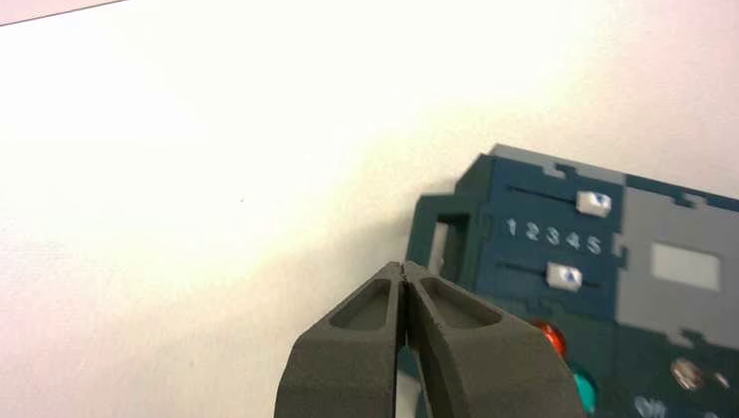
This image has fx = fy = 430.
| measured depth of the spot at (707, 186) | 415 mm |
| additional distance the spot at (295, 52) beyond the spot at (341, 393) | 355 mm |
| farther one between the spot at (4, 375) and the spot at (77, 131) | the spot at (77, 131) |
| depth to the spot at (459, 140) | 412 mm |
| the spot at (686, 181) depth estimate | 415 mm |
